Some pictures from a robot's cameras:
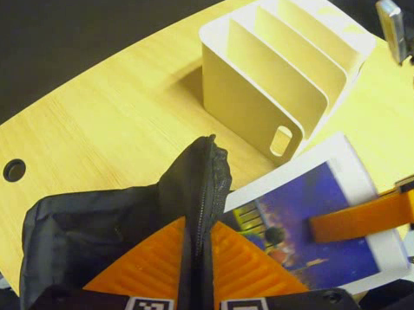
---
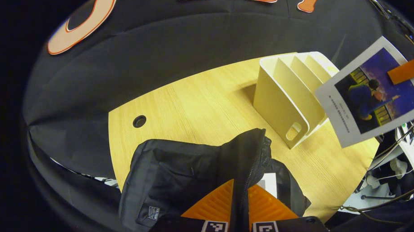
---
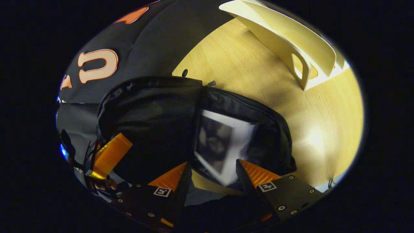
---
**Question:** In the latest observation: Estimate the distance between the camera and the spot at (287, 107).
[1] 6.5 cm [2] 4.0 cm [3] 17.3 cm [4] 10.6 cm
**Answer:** [3] 17.3 cm

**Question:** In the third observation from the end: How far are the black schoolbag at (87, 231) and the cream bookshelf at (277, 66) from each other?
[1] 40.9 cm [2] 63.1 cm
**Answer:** [1] 40.9 cm

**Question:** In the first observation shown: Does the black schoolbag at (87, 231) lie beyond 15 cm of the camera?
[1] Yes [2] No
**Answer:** [1] Yes

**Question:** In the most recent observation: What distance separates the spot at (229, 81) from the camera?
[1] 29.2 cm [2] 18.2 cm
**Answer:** [1] 29.2 cm

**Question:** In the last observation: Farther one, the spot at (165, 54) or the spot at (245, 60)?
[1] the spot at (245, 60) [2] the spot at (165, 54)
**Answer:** [2] the spot at (165, 54)

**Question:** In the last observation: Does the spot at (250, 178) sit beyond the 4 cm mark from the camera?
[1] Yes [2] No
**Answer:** [1] Yes

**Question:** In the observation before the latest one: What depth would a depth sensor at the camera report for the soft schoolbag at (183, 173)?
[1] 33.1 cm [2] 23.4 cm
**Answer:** [1] 33.1 cm

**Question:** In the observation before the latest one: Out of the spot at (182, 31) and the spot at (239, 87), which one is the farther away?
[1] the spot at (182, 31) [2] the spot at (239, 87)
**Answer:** [2] the spot at (239, 87)

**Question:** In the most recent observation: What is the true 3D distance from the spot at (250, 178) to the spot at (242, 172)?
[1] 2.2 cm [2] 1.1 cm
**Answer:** [1] 2.2 cm

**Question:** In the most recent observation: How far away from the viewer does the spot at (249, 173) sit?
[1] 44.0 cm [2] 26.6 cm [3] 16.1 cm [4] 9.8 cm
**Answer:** [4] 9.8 cm

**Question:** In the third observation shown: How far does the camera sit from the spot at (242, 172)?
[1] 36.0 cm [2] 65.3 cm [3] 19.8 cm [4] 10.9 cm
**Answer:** [4] 10.9 cm

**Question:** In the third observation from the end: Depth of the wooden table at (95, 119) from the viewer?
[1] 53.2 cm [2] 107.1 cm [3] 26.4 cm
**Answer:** [1] 53.2 cm

